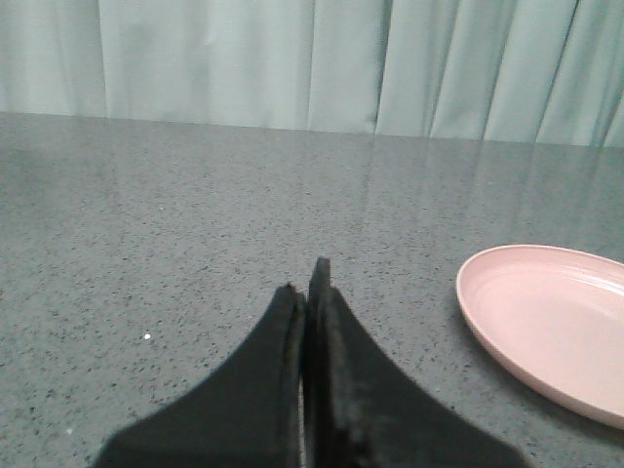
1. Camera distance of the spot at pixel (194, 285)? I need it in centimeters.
38.3
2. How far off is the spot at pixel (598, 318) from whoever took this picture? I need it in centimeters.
37.9
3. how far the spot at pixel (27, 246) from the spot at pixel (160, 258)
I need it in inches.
4.5
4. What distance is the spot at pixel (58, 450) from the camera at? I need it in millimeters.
246
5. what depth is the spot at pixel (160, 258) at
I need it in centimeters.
41.4
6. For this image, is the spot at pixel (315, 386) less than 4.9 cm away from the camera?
no
